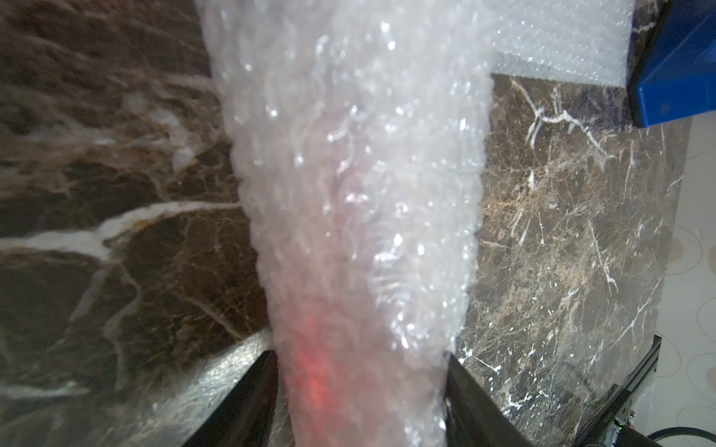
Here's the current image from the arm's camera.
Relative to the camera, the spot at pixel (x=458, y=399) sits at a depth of 7.4 centimetres.
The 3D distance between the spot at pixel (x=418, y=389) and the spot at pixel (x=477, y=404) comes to 1.6 centimetres.
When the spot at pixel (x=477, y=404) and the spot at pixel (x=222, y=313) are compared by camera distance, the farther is the spot at pixel (x=222, y=313).
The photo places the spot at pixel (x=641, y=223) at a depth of 37.1 centimetres.
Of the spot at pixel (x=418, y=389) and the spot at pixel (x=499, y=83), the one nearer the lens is the spot at pixel (x=418, y=389).
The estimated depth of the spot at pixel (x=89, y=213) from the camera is 7.9 centimetres.
